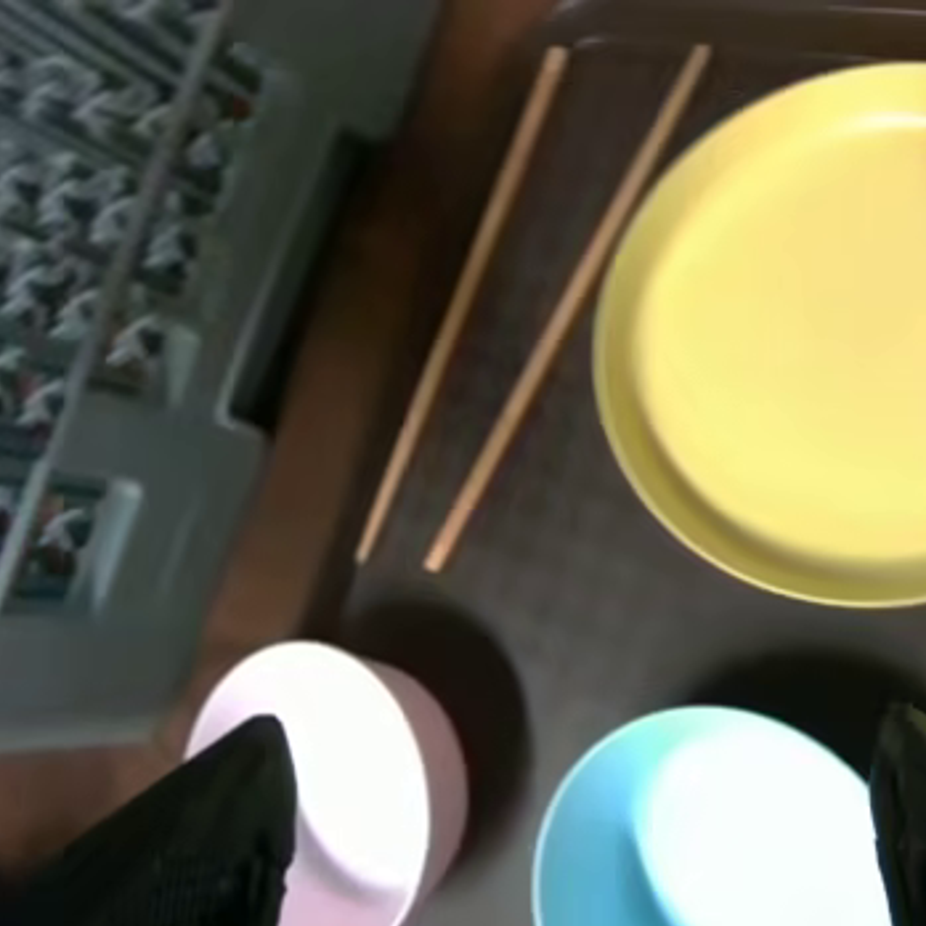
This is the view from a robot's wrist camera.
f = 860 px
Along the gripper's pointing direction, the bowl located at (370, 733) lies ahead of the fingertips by 0.207 metres.
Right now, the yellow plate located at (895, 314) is 0.250 metres from the gripper tips.
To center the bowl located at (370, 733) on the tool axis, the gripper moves 0.082 metres left and 0.174 metres down.
